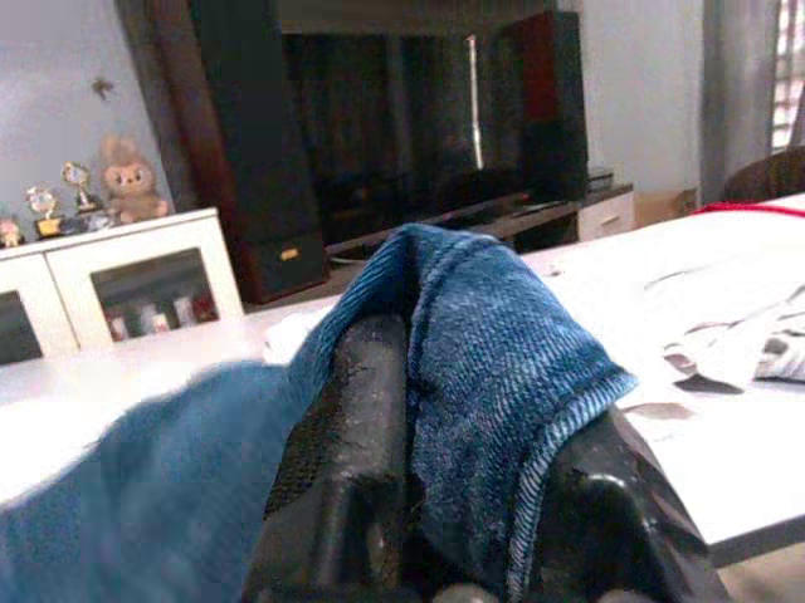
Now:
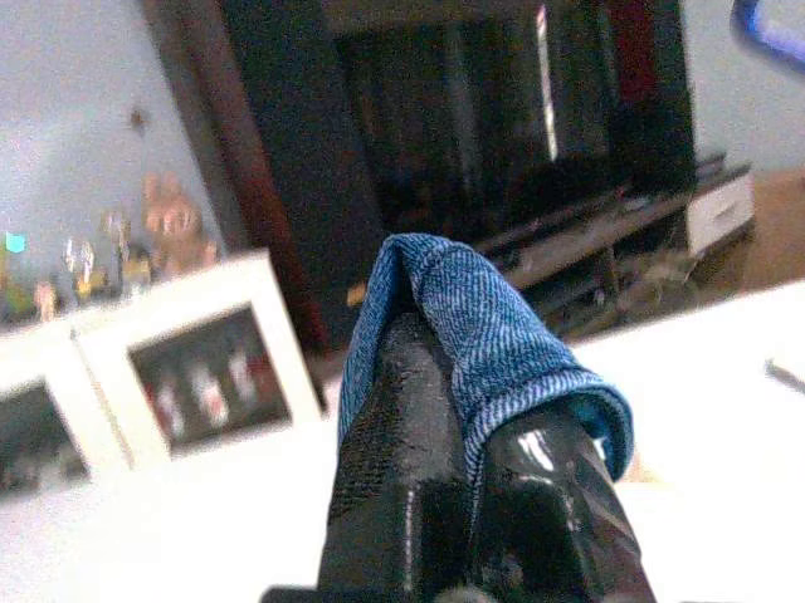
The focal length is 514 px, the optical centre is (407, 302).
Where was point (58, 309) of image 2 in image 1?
[20, 245]
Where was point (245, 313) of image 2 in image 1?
[194, 258]
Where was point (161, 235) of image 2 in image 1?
[118, 188]
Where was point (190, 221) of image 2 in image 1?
[146, 179]
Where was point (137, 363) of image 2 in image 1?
[98, 289]
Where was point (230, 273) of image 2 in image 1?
[182, 224]
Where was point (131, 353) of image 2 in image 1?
[93, 279]
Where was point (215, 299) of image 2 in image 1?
[168, 242]
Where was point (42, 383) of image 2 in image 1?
[12, 296]
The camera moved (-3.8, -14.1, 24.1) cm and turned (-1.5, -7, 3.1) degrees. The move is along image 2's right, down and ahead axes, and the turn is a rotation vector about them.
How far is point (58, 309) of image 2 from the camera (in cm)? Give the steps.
Same point in image 1: (20, 245)
Lens distortion: small
With the camera's turn undone = (20, 245) rotated by (1.5, 7, -3.1) degrees = (107, 254)
Parallax in y = 254 - 309 = -55 px
Pixels from centre = 254 - 302 = -48 px
Depth = (focal length × move down - pixels from centre × move ahead) / parallax = (514 × (-14.1) - (-48) × 24.1) / (-55) = (-7247.4 - (-1156.8)) / (-55) = -6090.6 / (-55) = 110.7 cm
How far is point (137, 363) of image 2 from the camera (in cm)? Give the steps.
Same point in image 1: (98, 289)
Lens distortion: small
With the camera's turn undone = (98, 289) rotated by (1.5, 7, -3.1) degrees = (177, 291)
Parallax in y = 291 - 363 = -72 px
Pixels from centre = 291 - 302 = -11 px
Depth = (focal length × move down - pixels from centre × move ahead) / parallax = (514 × (-14.1) - (-11) × 24.1) / (-72) = (-7247.4 - (-265.1)) / (-72) = -6982.3 / (-72) = 97.0 cm
